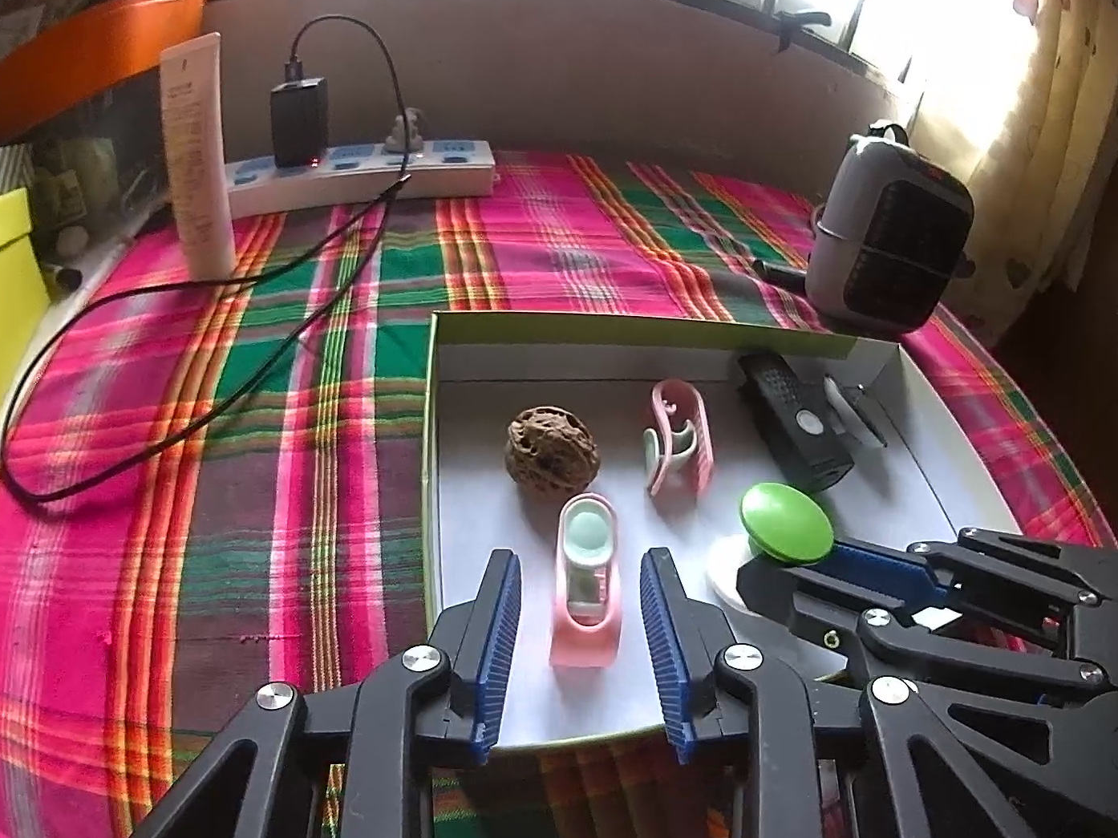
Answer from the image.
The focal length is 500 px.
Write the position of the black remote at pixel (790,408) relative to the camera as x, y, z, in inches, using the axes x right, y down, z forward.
[3.5, -0.5, 7.6]
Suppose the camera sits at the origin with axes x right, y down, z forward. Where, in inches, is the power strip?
[-3.6, -7.7, 12.2]
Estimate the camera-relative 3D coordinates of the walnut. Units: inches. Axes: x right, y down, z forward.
[-0.4, 0.2, 6.1]
